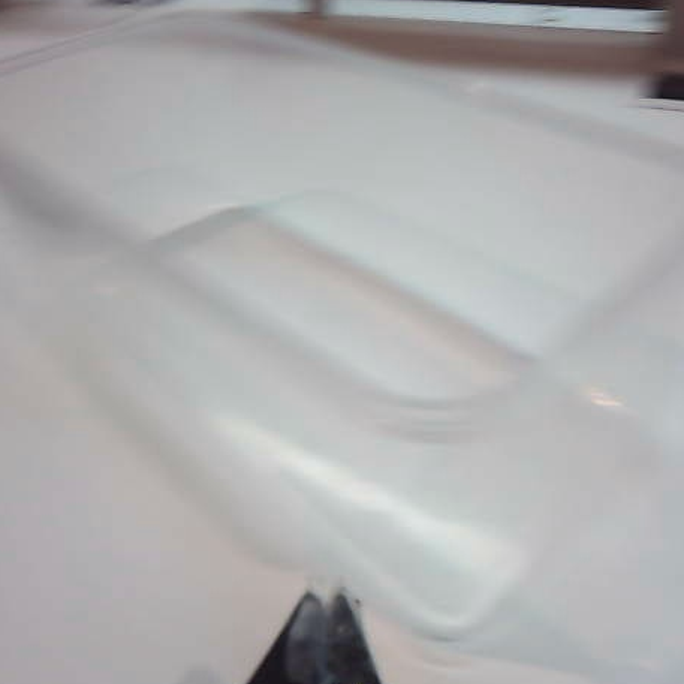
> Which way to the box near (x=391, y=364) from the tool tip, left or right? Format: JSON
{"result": "right"}
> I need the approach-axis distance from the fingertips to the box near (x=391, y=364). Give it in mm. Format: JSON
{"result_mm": 178}
